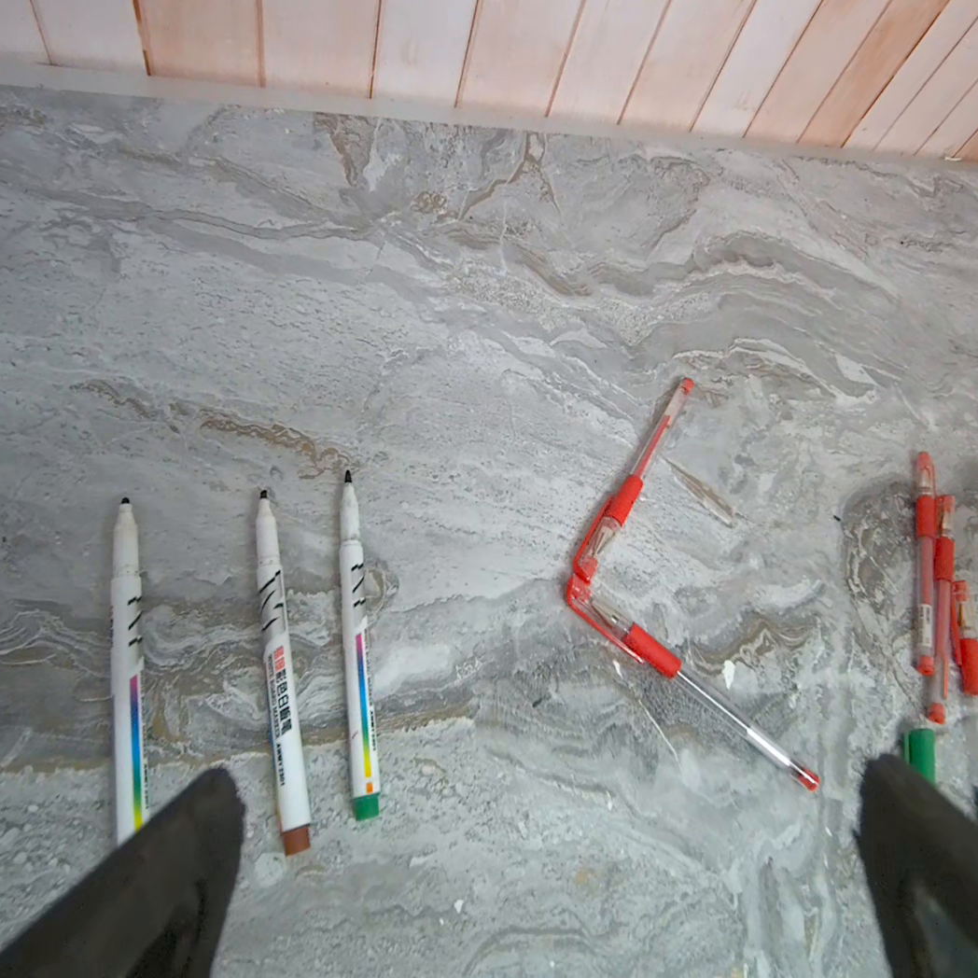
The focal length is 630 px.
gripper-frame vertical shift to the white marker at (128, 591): Down: 0.07 meters
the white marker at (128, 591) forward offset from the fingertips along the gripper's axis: 0.13 meters
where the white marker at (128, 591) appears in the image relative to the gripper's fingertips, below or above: Above
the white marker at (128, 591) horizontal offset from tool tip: Left: 0.16 meters
